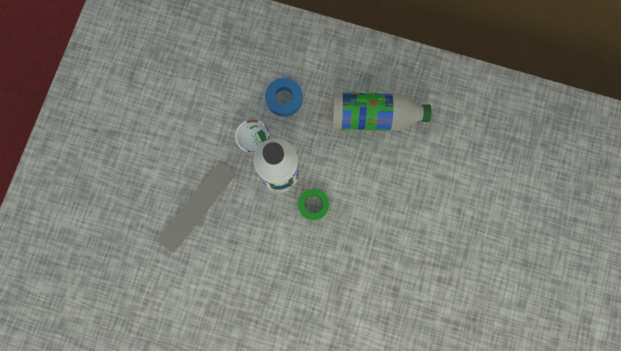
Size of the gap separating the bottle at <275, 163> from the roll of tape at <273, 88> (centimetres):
7
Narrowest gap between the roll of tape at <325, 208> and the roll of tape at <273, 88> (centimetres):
14
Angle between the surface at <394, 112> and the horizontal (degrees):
17
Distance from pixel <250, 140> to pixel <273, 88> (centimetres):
10
